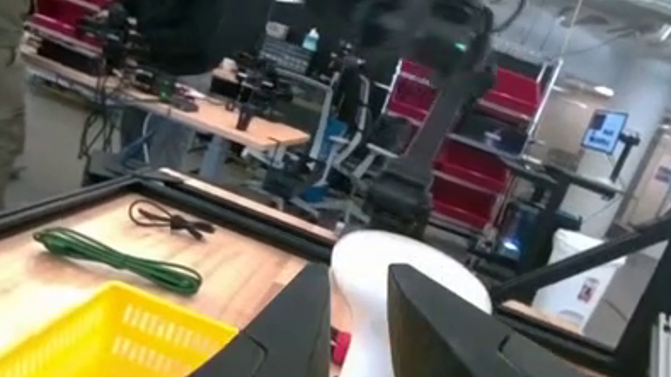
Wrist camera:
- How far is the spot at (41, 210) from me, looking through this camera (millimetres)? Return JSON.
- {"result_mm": 575}
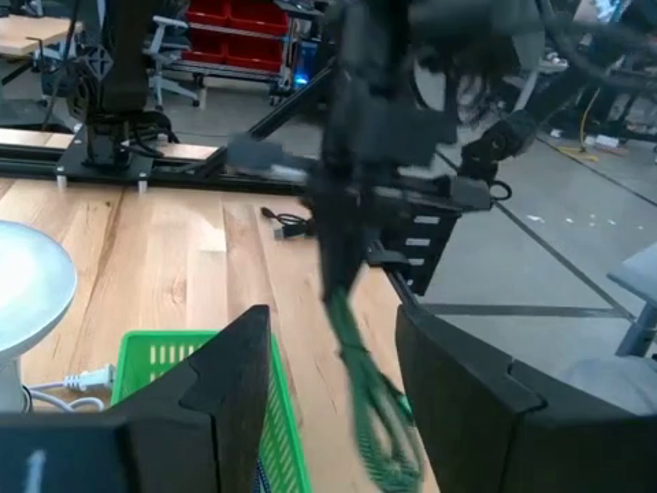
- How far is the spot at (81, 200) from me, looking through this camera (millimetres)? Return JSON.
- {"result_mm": 564}
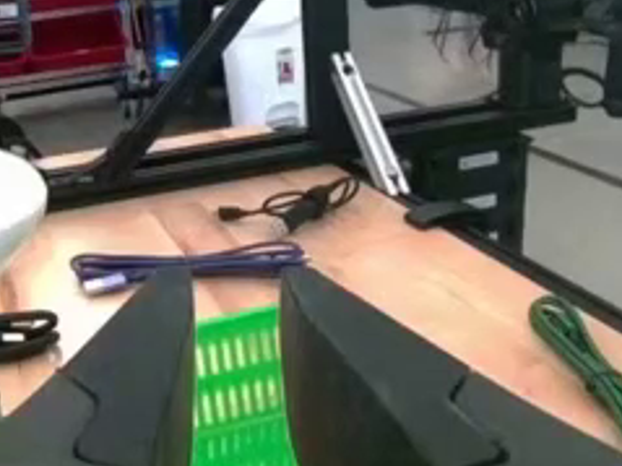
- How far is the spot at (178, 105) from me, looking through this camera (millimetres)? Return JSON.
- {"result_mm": 773}
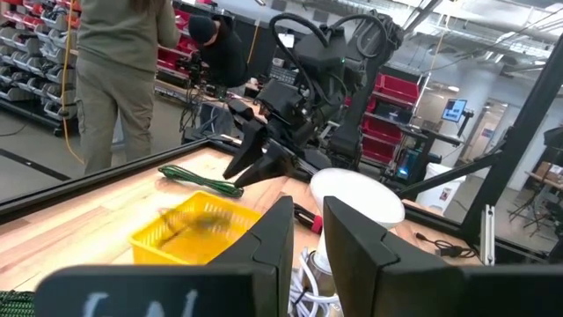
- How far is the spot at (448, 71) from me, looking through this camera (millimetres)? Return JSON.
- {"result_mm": 4069}
